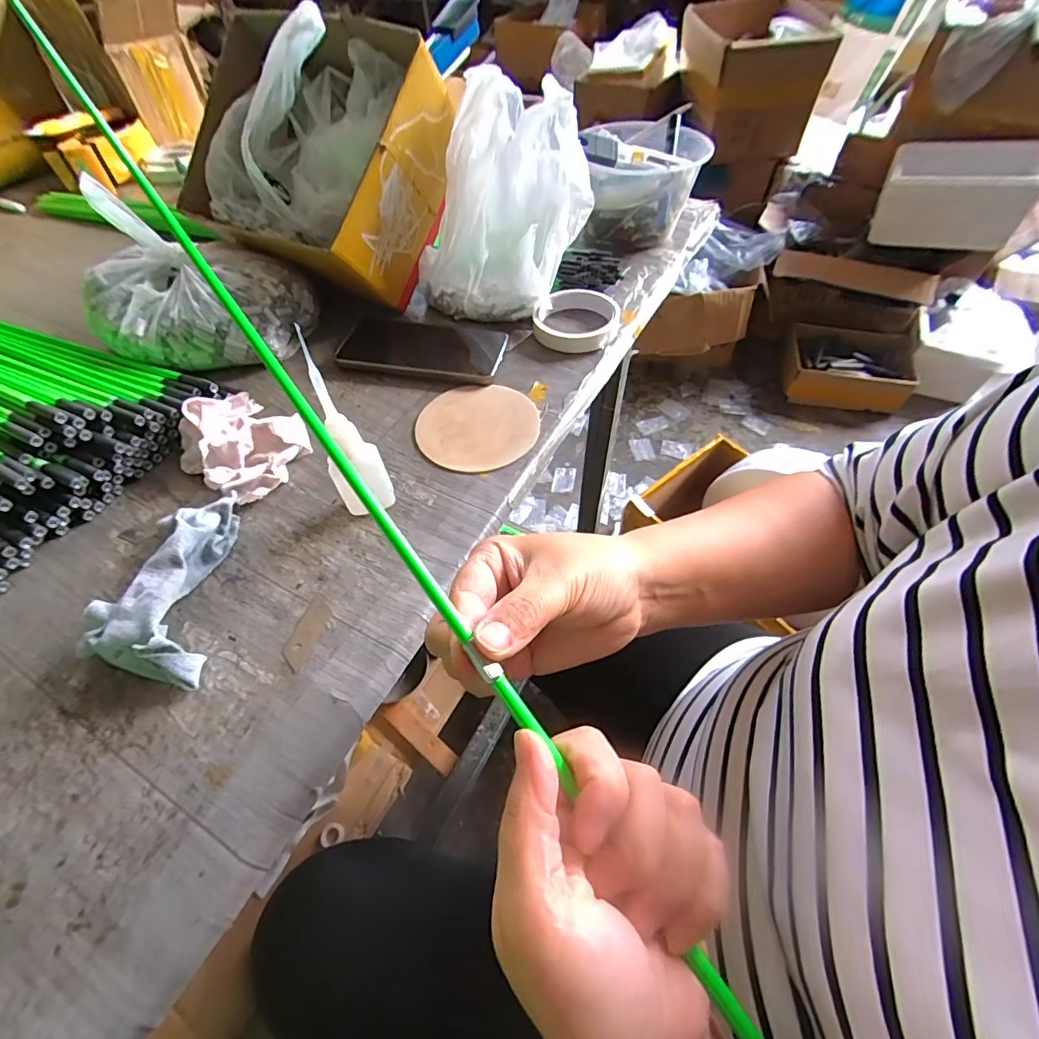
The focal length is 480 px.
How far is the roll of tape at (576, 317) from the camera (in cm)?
49.7
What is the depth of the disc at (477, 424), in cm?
42.2
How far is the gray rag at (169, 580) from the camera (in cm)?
31.5
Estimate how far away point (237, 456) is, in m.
0.379
